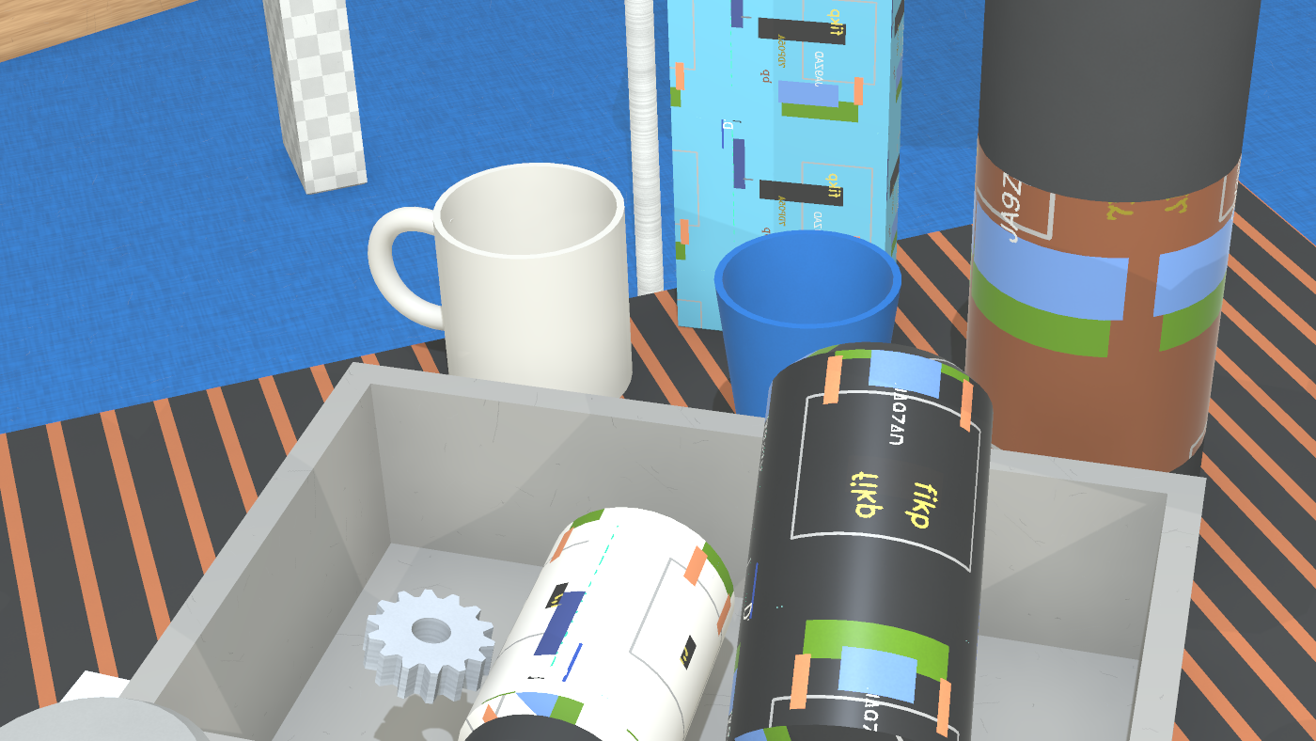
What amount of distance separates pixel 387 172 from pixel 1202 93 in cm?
205.0

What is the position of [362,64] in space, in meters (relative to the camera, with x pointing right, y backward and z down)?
(-0.389, -2.931, -0.403)

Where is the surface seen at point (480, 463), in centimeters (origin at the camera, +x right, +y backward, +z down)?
(-6.3, -79.4, 3.3)

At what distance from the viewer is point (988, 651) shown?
76.8 cm

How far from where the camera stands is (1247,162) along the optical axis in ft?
8.653

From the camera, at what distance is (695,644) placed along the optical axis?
0.707 m

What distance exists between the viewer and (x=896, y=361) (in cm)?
64.5

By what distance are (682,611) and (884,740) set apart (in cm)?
12.8

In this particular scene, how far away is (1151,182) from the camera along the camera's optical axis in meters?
0.716

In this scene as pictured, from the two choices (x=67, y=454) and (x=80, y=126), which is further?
(x=80, y=126)

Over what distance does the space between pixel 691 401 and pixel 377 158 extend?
1865 millimetres

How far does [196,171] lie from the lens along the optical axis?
8.870 ft

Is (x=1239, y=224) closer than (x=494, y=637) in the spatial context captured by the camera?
No

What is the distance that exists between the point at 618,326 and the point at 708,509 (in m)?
0.137

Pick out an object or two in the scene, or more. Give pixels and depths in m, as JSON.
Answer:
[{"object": "mug", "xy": [523, 297], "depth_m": 0.859}]

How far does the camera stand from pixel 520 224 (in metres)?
0.924

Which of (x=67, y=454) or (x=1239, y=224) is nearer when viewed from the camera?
(x=67, y=454)

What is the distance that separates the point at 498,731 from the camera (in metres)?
0.657
